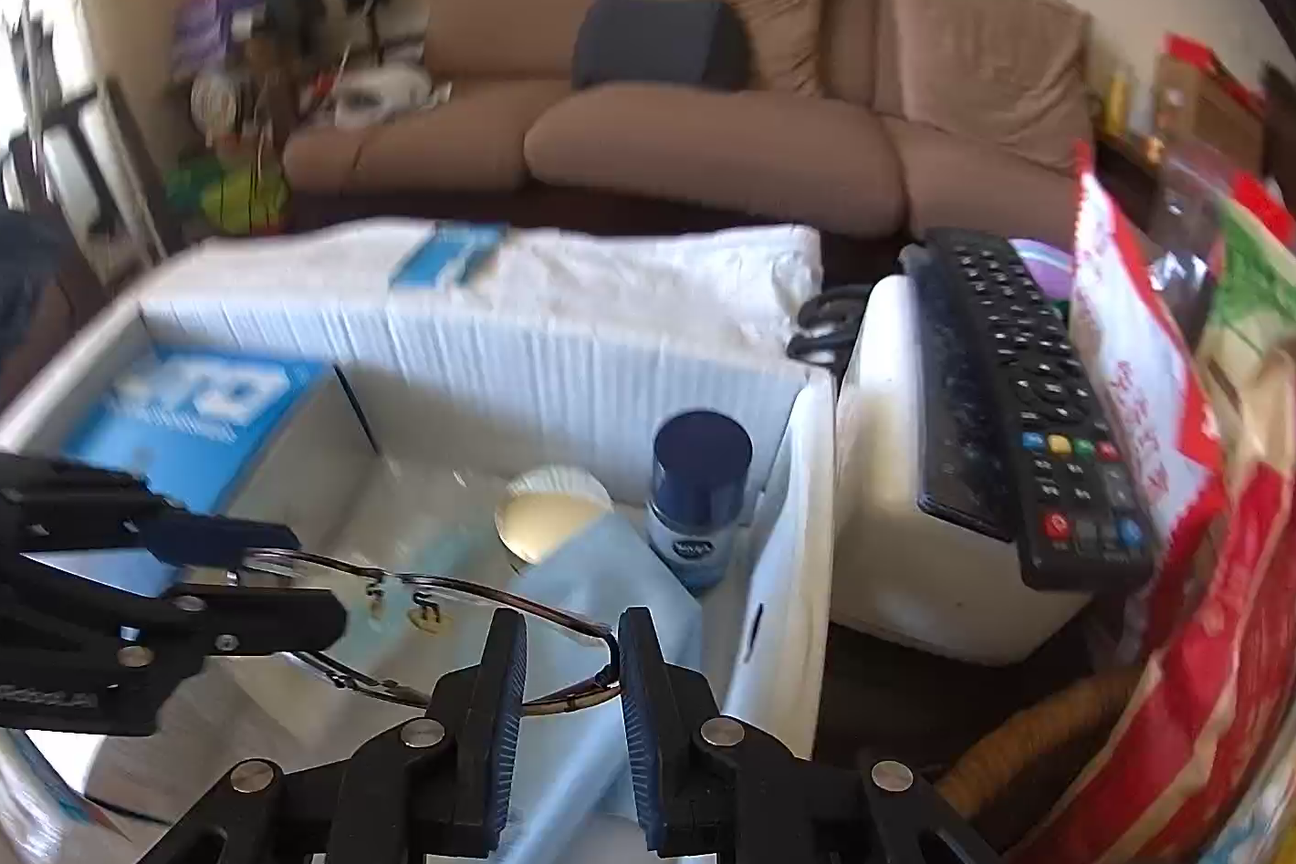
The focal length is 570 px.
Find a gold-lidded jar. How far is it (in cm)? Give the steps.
Pixel: (548, 523)
Opposite edges: (500, 540), (590, 476)
Apparent size = sqrt((590 - 500)**2 + (540 - 476)**2) = 110 px
Actual size ~ 4.6 cm
Depth = focal length * actual size / apparent size = 570 * 4.6 / 110 = 23.8 cm
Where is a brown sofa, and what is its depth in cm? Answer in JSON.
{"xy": [708, 140], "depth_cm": 75.1}
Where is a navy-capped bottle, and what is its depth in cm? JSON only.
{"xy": [699, 486], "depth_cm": 17.8}
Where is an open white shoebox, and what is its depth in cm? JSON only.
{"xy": [571, 349], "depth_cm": 21.6}
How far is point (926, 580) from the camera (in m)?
0.17
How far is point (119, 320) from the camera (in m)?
0.27
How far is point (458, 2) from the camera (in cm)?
109.4
